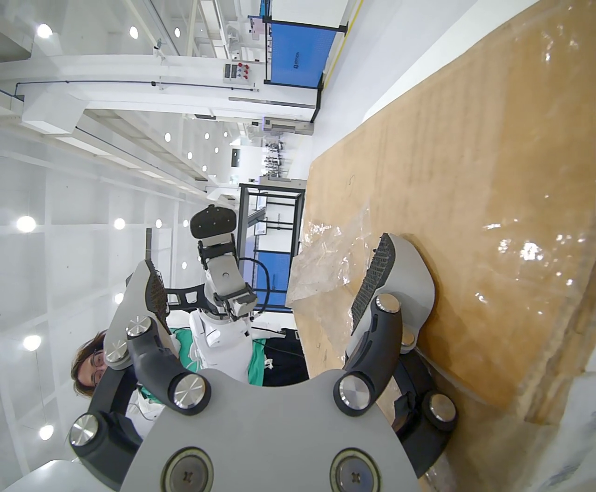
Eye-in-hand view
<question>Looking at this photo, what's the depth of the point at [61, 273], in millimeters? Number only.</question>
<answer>3054</answer>
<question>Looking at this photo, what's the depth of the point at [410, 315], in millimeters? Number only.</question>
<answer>80</answer>
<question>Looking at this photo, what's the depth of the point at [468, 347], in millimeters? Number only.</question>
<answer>74</answer>
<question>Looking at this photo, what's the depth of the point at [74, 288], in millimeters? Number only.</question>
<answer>3235</answer>
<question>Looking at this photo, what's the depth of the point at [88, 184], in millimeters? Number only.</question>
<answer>3365</answer>
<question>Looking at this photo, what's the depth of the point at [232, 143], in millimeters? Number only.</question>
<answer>5600</answer>
